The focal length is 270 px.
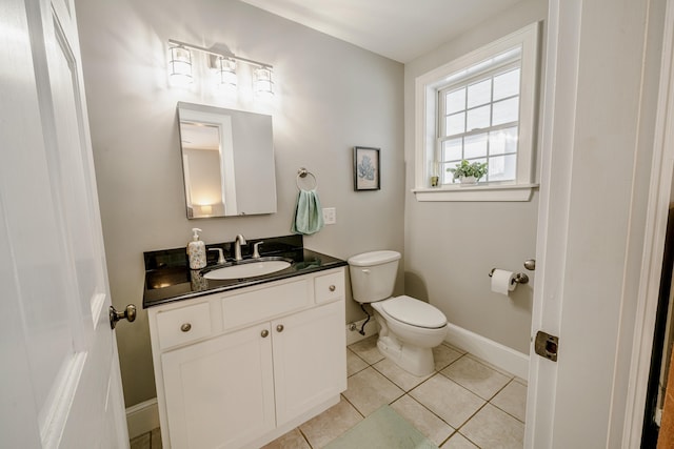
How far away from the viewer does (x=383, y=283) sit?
82.9 inches

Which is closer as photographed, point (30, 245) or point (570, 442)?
point (30, 245)

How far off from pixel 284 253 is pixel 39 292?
1.49 meters

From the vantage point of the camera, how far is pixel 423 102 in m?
2.21

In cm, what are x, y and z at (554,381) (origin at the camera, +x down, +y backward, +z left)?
(33, -55, -45)

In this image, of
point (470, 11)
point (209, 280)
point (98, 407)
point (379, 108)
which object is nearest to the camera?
point (98, 407)

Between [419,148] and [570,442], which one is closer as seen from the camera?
[570,442]

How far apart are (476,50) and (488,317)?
74.5 inches

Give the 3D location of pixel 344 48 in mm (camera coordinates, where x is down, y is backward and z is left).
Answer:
(-1310, -1989, -59)

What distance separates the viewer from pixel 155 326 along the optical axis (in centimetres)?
101

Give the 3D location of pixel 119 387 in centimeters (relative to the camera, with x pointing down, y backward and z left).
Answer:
(51, -84, 68)

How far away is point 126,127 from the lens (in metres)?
1.30

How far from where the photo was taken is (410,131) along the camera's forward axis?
7.71ft

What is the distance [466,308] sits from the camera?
2096 mm

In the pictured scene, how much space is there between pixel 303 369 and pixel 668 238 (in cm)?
141

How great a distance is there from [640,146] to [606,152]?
4cm

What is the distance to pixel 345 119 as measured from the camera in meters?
2.05

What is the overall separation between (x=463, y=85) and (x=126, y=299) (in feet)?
8.61

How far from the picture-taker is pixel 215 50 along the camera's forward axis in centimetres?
150

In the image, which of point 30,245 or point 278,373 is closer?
point 30,245

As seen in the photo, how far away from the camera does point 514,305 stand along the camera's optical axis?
1.82 metres

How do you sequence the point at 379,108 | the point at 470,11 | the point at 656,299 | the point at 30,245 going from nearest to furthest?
the point at 30,245
the point at 656,299
the point at 470,11
the point at 379,108

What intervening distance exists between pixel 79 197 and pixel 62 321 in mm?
349
